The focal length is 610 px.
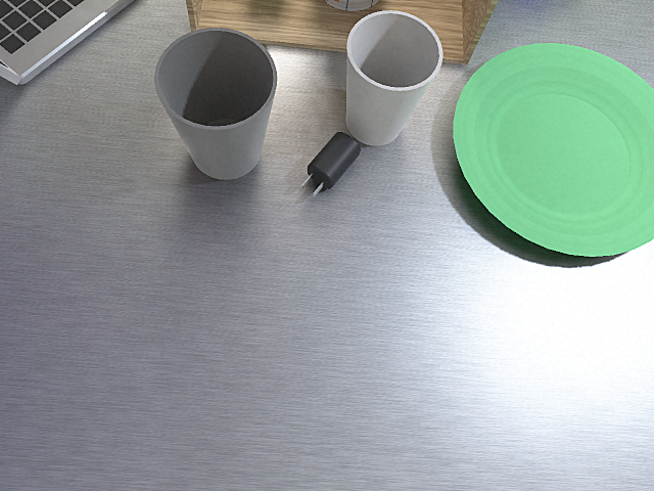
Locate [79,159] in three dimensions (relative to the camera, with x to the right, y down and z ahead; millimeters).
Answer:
(-221, -77, 539)

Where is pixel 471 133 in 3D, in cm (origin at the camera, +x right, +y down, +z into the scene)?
(13.5, -10.4, 56.6)

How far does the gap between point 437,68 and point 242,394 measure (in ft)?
0.985

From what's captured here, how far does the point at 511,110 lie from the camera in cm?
59.2

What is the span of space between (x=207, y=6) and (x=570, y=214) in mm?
403

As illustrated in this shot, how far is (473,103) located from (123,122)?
327 mm

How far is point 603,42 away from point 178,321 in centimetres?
51.4

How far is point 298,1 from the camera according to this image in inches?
24.17

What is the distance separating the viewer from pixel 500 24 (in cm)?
63.3

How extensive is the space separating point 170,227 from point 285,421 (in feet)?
0.628

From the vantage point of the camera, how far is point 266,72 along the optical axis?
1.567 feet

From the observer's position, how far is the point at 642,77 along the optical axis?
2.051 feet

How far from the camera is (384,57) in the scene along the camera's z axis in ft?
1.762

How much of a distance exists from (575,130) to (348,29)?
0.801 ft

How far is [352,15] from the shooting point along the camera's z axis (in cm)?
61.3

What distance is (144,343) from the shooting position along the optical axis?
0.488 m

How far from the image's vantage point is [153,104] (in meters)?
0.564

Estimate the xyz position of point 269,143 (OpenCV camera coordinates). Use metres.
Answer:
(-0.054, -0.094, 0.561)
